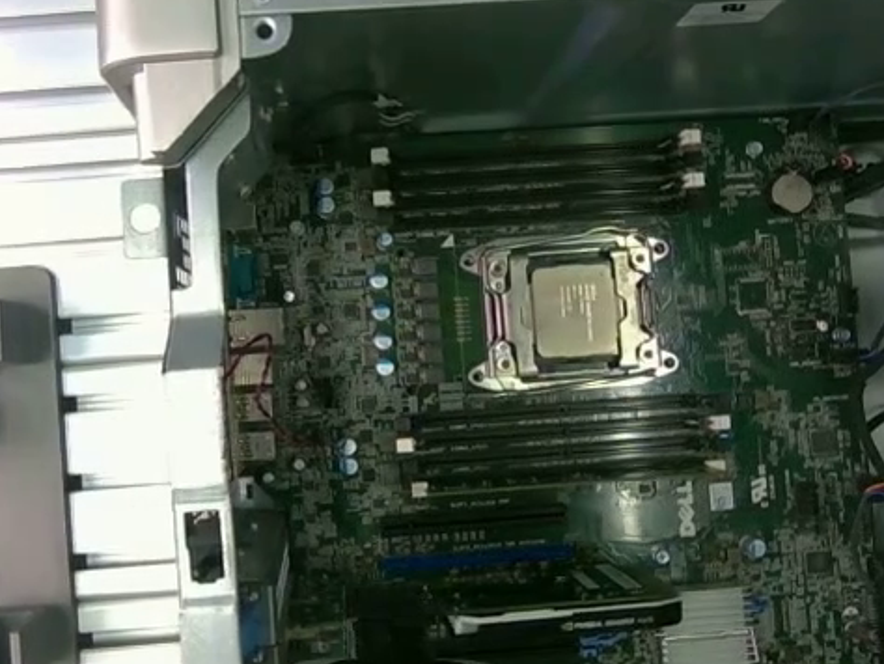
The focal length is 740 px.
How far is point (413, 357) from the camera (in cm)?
35.7
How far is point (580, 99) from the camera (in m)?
0.334
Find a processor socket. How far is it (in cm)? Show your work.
Position in the image: (569, 308)
Edges: (485, 315), (651, 304)
Apparent span = sqrt((651 - 485)^2 + (315 - 304)^2) = 166 px
True span: about 8.0 cm
Depth = focal length * true span / apparent span = 740 * 8.0 / 166 = 35.7 cm
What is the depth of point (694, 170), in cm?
34.7
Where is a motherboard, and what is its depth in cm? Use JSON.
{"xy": [539, 368], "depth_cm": 35.3}
